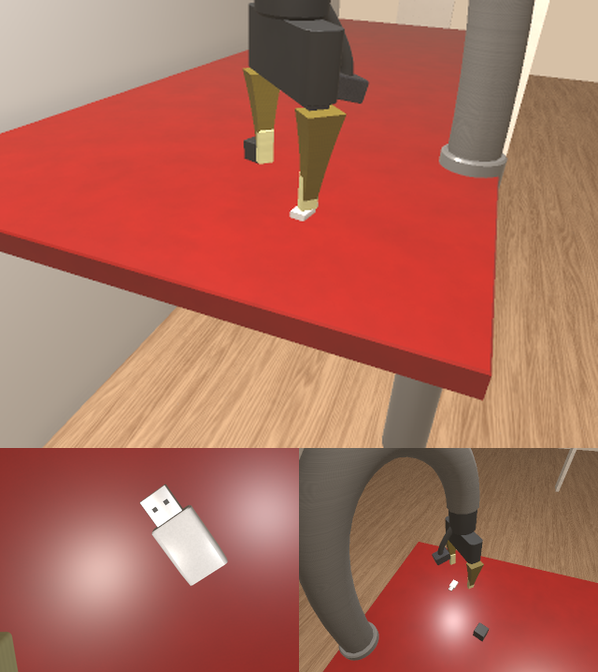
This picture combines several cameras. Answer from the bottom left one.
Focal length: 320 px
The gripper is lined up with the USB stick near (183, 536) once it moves 0.0cm to the left and 2.8cm up.
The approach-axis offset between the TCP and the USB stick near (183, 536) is 3.4cm.
